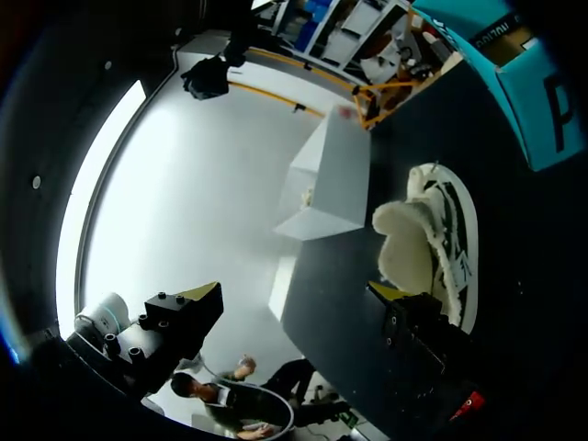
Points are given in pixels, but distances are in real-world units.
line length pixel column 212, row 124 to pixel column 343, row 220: 173 cm
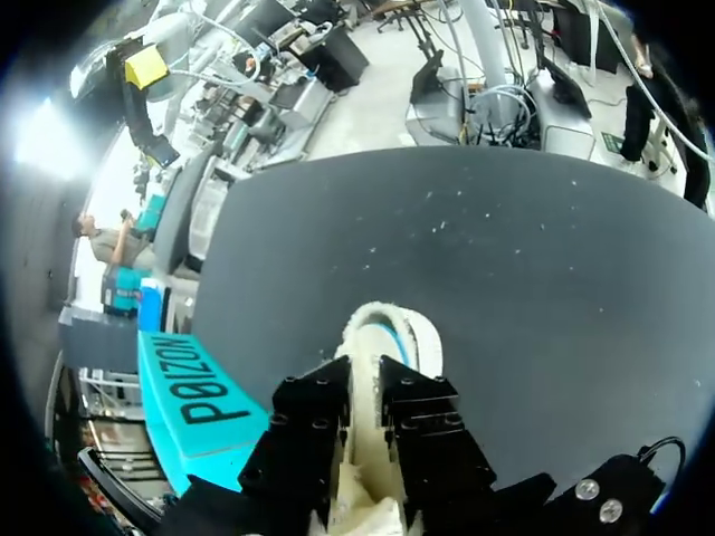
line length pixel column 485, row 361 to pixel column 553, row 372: 6 cm
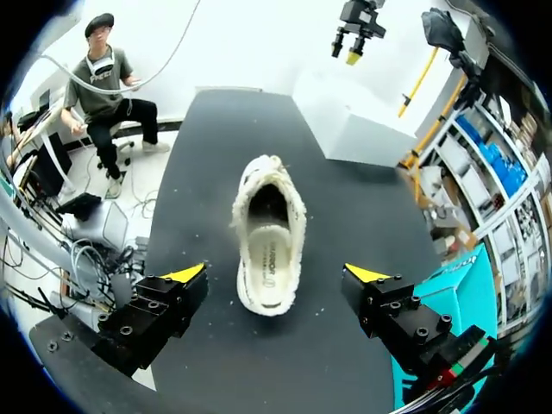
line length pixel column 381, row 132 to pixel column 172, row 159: 50 cm
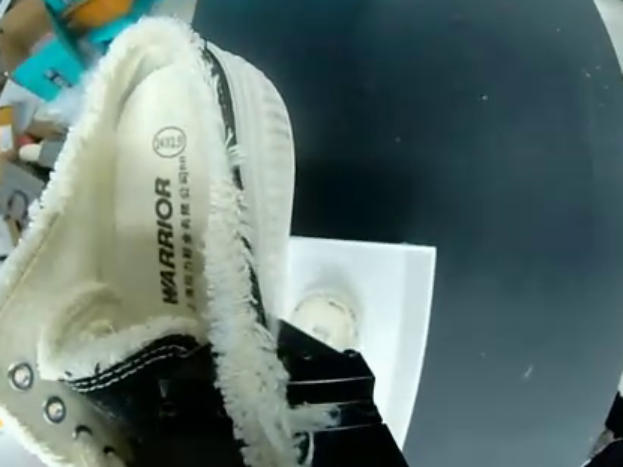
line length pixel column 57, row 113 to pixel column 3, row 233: 76 cm
